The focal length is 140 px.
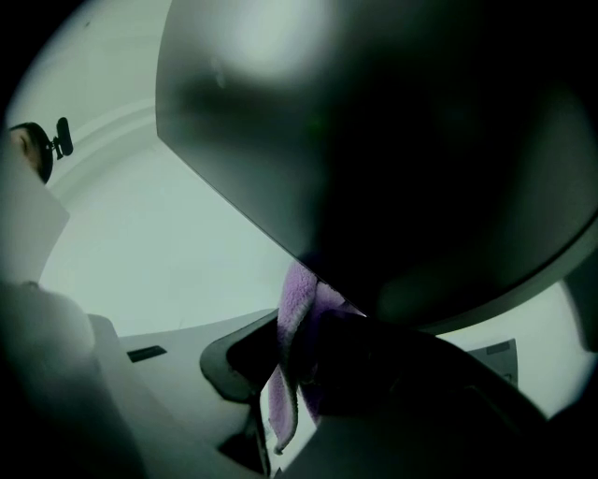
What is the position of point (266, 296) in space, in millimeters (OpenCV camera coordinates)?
(-176, 310, 702)

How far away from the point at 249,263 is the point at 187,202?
612mm

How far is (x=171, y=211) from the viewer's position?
719mm

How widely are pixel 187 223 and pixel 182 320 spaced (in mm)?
552

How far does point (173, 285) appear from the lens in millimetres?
545

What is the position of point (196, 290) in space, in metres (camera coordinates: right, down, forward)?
(-0.513, 0.264, 0.585)

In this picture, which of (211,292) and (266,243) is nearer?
(211,292)

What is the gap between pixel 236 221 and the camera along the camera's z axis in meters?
0.863

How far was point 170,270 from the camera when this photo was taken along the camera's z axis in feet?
1.878

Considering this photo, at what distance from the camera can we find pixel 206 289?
1.994ft

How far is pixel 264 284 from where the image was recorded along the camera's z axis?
2.392 feet

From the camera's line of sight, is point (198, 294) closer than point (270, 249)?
Yes

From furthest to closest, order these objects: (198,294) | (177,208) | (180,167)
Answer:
1. (180,167)
2. (177,208)
3. (198,294)

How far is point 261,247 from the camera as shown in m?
0.834

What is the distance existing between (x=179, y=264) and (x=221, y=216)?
385 millimetres

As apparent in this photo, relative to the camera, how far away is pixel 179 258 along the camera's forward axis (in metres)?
0.622

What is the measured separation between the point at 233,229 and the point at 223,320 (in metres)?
0.515

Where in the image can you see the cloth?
[293, 318]
